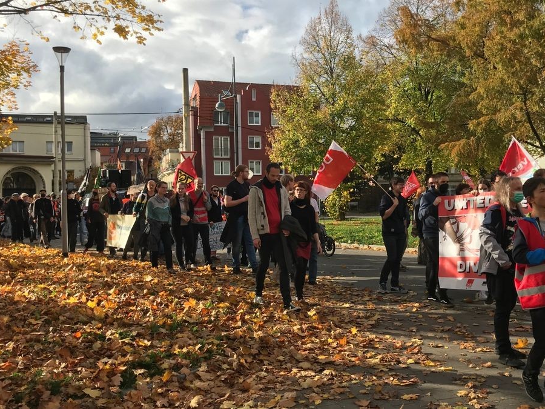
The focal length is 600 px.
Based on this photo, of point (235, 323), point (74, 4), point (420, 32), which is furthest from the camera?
point (420, 32)

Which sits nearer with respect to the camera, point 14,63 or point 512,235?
point 512,235

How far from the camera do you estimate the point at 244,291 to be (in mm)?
9223

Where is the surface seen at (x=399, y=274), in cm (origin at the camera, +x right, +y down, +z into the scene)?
(255, 139, 1185)

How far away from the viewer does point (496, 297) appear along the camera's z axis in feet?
18.7

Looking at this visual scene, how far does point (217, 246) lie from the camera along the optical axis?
1478 centimetres

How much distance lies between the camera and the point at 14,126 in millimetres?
28694

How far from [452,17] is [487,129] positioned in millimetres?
13053

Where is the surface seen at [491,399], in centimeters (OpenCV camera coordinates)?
(172, 153, 462)

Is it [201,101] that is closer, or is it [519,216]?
[519,216]

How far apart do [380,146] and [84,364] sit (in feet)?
115

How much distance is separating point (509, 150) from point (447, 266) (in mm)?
2859

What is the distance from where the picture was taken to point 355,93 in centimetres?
3778

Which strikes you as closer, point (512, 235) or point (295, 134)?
point (512, 235)

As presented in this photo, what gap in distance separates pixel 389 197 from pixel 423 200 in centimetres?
65

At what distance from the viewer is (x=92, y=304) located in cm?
768

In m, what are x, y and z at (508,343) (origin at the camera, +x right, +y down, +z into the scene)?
(2.28, 1.34, 5.68)

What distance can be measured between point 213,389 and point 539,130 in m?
20.1

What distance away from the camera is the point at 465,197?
8.65 m

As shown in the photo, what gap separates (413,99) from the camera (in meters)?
38.7

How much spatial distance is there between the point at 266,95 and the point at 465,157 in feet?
155

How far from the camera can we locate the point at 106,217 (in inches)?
632

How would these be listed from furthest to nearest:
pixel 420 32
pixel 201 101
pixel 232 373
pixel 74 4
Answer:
pixel 201 101
pixel 420 32
pixel 74 4
pixel 232 373
